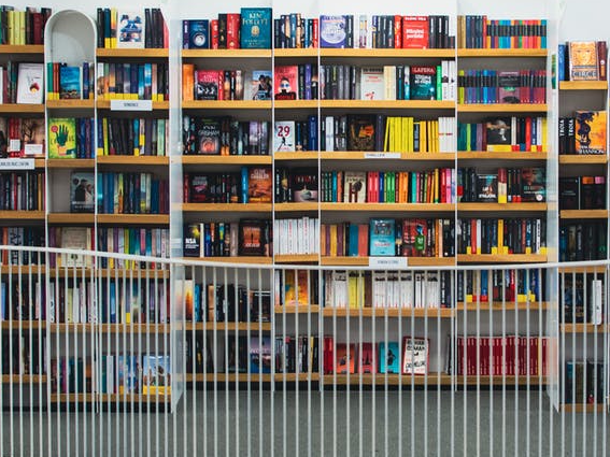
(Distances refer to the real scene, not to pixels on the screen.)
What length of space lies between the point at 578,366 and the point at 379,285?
1338mm

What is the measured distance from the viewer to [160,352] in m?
6.73

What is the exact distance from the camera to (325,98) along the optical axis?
6942 millimetres

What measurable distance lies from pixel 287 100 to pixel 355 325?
1.52 metres

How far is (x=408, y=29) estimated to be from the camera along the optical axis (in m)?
6.84

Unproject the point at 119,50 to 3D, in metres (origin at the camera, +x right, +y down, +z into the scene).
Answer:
(-1.14, -1.10, 6.73)

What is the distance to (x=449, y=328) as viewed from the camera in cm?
727

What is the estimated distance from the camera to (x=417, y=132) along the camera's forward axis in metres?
6.92

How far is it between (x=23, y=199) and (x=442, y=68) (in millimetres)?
2786

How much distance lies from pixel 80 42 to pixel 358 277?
7.68 feet

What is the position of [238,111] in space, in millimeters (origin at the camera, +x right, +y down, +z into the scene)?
(-436, -770, 7146)

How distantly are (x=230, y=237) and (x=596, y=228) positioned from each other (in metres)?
2.35

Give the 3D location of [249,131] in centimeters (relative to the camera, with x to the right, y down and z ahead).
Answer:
(-36, -63, 705)

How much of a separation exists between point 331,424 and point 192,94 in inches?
89.6

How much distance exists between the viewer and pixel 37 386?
22.6 ft

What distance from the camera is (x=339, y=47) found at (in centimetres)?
684

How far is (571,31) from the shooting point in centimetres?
675

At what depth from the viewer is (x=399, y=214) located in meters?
7.18
